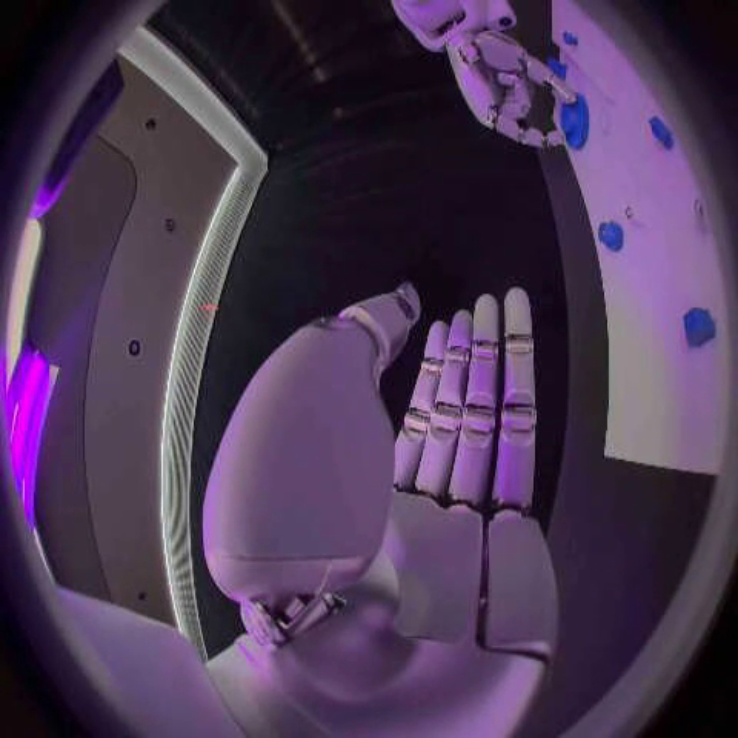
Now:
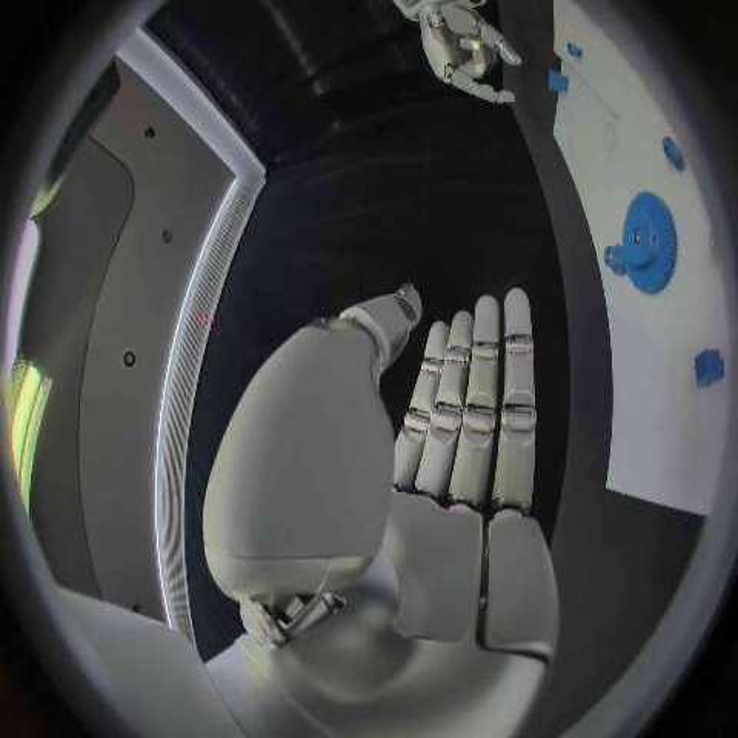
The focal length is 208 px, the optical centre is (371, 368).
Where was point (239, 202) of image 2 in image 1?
[241, 189]
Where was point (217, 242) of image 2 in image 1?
[220, 230]
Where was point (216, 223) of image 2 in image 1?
[218, 212]
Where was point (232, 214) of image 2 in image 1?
[235, 202]
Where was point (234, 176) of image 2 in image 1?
[236, 164]
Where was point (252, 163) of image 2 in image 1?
[254, 151]
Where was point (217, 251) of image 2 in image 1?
[220, 239]
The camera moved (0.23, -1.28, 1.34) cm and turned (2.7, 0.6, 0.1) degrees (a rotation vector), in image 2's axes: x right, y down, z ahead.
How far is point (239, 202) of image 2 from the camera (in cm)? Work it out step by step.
In image 1: (241, 189)
Lens distortion: too large to triangulate
Estimated depth ≈ 111.0 cm
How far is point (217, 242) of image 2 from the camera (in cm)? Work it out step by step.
In image 1: (220, 230)
Lens distortion: too large to triangulate
Estimated depth ≈ 103.0 cm
